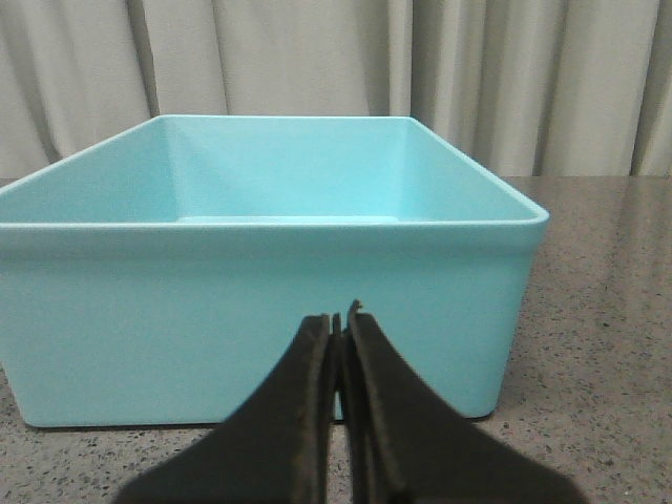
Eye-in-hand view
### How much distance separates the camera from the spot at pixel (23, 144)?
That's 65.0 cm.

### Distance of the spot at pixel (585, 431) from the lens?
23.7 cm.

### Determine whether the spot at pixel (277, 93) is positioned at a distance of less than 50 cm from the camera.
no

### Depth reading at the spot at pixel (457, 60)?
About 66.7 cm from the camera.

